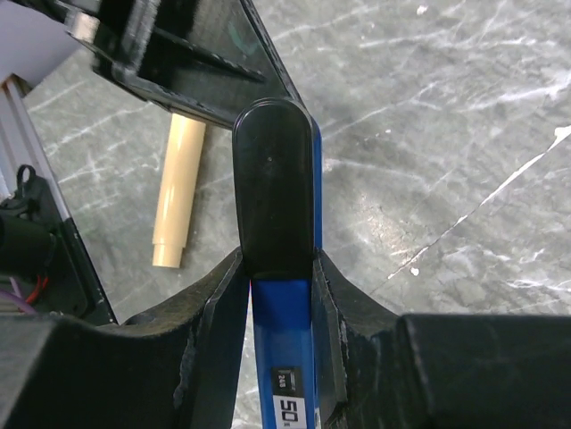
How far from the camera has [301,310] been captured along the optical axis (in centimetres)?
13.4

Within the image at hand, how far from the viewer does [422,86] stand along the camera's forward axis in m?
0.323

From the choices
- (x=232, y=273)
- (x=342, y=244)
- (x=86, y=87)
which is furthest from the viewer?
(x=86, y=87)

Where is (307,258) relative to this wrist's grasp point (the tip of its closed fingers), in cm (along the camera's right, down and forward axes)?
(1.1, -0.2, -2.1)

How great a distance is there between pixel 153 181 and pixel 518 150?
353mm

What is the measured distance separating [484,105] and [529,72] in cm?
4.6

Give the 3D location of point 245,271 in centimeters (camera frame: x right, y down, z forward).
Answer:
(-1.7, 2.1, 12.6)

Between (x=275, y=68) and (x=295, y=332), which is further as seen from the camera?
(x=275, y=68)

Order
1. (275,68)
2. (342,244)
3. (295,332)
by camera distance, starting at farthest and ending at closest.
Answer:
(342,244), (275,68), (295,332)

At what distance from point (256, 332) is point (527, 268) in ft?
0.736

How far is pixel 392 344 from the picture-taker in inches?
1.30

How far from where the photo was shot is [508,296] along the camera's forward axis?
0.257 m

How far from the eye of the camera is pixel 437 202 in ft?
0.953

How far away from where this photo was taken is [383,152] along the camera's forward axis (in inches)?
12.46

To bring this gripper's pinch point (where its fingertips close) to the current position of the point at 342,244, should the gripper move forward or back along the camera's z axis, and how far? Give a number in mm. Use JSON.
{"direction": "forward", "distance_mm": 155}

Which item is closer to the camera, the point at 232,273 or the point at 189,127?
the point at 232,273

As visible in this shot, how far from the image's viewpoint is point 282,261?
0.422ft

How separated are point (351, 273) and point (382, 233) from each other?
1.69 inches

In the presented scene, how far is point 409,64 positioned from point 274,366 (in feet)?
0.997

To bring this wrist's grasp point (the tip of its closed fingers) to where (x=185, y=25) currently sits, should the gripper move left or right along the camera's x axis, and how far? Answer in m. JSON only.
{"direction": "left", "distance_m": 0.042}

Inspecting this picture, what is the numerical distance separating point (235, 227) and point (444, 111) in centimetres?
21.9

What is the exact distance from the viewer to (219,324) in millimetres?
83

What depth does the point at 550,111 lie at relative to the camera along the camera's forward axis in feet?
0.932

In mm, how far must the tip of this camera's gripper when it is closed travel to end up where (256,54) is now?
89

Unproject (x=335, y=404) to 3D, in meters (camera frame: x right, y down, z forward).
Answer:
(0.008, 0.034, 0.063)

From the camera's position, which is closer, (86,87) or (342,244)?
(342,244)

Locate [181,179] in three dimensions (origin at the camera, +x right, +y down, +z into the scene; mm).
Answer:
(-107, -32, 340)
